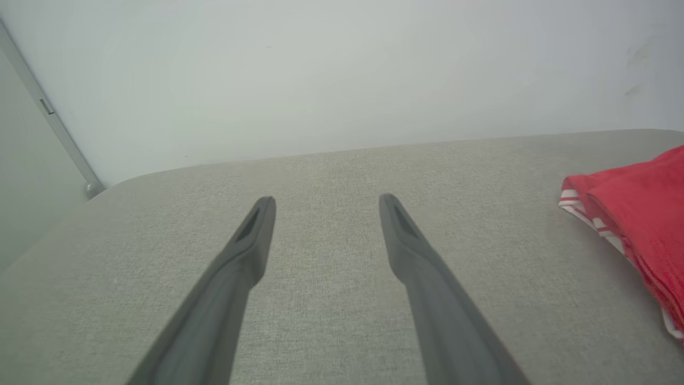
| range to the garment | 19 cm. |
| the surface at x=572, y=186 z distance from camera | 26 cm. |
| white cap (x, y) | Not in the image. |
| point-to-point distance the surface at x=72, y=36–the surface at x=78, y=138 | 26 cm. |
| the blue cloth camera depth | Not in frame. |
